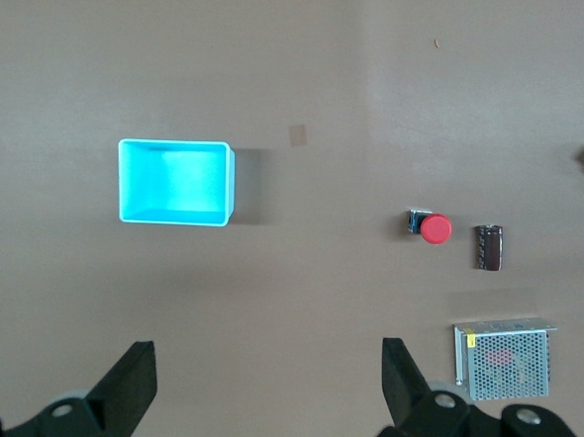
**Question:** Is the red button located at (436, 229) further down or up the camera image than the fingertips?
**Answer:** up

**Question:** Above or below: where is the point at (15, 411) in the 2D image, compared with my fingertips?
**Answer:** below

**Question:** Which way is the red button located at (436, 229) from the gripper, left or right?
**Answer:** right

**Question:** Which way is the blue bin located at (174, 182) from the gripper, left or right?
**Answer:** left

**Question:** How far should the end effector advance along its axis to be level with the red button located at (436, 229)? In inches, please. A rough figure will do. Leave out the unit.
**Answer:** 12

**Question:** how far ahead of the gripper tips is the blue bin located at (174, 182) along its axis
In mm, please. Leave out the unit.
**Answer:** 398

